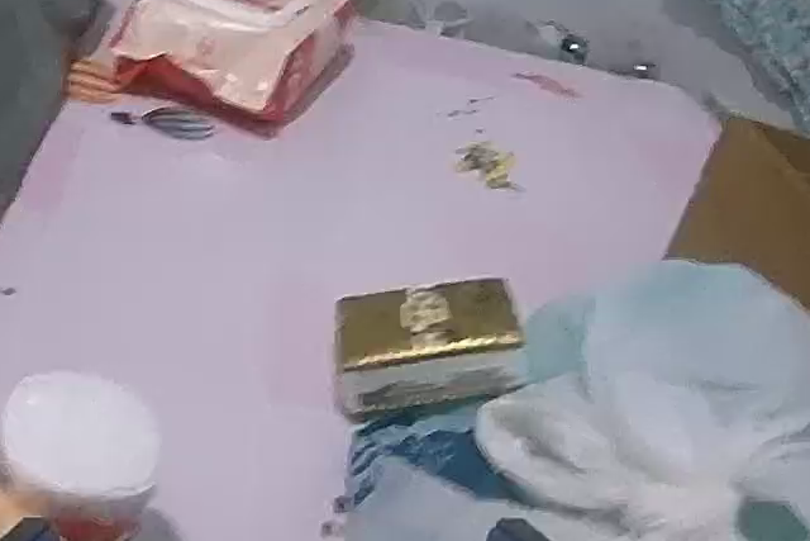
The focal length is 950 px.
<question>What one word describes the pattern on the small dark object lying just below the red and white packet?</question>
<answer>Striped</answer>
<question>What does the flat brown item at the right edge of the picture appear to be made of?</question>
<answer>Cardboard or brown paper</answer>
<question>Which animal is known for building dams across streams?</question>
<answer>The beaver</answer>
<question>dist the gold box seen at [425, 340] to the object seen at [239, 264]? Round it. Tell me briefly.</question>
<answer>That's roughly 12 centimetres.</answer>
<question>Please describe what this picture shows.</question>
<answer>The picture shows a pale pink surface holding several items, including a small box, a container with a round lid, a packet and a crumpled bag.</answer>
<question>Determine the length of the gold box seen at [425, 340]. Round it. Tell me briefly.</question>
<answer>Somewhere around 8 centimetres.</answer>
